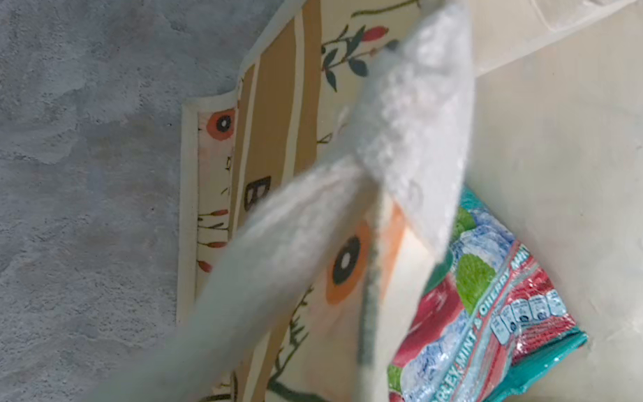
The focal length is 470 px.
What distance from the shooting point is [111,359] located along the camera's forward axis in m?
0.296

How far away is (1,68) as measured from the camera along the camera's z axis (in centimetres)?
31.1

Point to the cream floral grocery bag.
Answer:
(591, 181)

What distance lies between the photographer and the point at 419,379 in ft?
0.686

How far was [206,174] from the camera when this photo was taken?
0.340m

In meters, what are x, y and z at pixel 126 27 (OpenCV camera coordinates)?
(-0.142, -0.119, 0.345)

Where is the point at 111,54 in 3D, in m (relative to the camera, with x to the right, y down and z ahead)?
(-0.148, -0.097, 0.337)

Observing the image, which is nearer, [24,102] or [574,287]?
[574,287]

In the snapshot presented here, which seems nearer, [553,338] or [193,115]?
[553,338]

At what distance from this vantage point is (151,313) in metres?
0.309

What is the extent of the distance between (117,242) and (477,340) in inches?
8.92

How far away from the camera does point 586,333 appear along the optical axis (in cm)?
23.8

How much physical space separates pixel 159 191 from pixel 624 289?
11.08 inches

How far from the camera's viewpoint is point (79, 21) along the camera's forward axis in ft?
1.096

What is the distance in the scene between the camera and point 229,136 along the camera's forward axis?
0.351m

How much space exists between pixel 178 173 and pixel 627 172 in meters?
0.270

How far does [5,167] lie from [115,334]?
0.118 meters

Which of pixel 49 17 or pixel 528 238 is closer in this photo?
pixel 528 238

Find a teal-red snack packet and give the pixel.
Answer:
[476,326]
